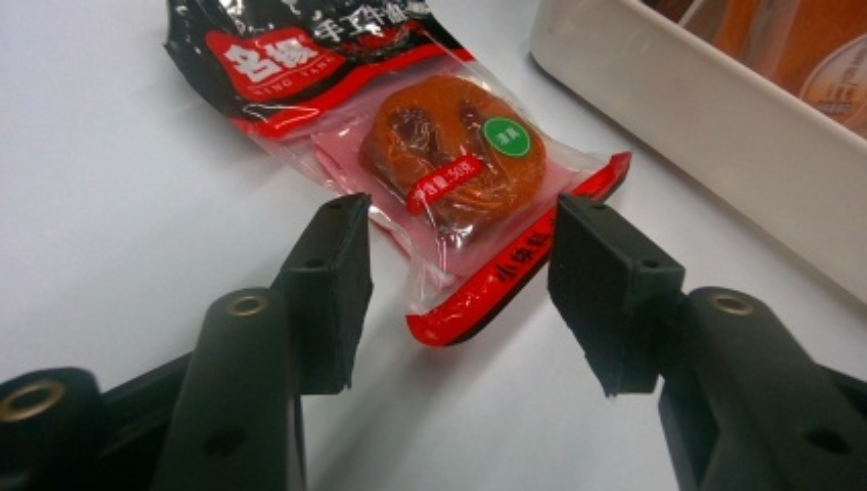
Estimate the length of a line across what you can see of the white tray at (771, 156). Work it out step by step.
Real span: about 4.4 cm
Edge pixels: (690, 170), (758, 76)
Span in pixels = sqrt((758 - 690)^2 + (170 - 76)^2) = 116 px
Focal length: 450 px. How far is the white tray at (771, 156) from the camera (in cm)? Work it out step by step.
Distance from the camera = focal length * real span / span in pixels = 450 * 4.4 / 116 = 17.1 cm
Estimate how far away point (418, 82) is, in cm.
16.0
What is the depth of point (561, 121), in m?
0.198
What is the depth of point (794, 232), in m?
0.172
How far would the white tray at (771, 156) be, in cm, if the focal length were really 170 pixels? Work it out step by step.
Distance from the camera = focal length * real span / span in pixels = 170 * 4.4 / 116 = 6.4 cm
